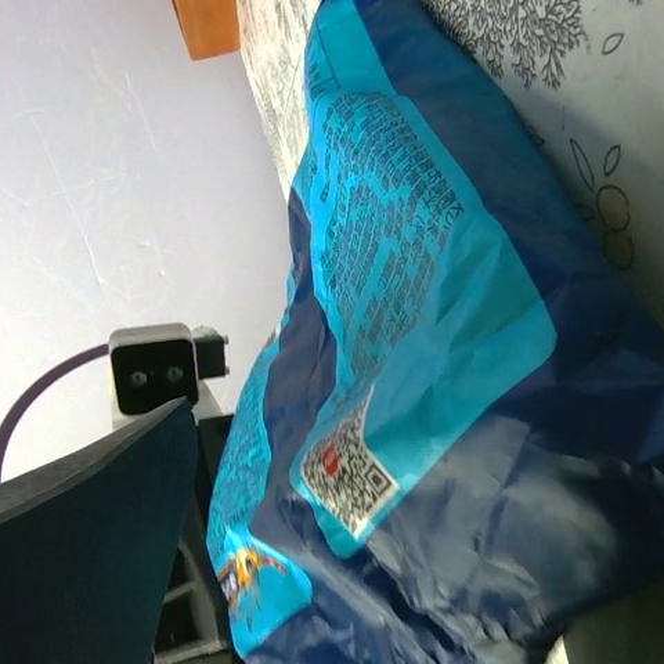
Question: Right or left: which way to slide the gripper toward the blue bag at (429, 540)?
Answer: Hmm, right.

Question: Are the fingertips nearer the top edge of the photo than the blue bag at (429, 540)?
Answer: Yes.

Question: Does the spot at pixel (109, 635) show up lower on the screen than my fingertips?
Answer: Yes.

